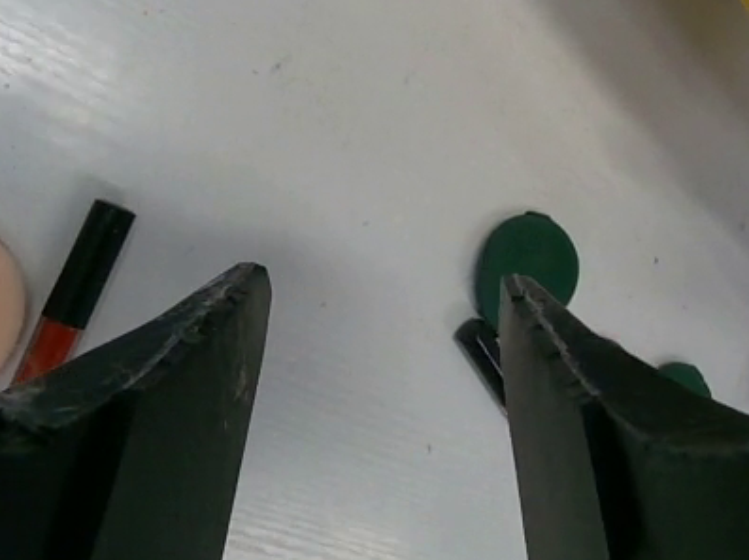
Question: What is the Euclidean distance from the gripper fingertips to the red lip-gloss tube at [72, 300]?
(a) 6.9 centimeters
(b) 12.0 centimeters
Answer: b

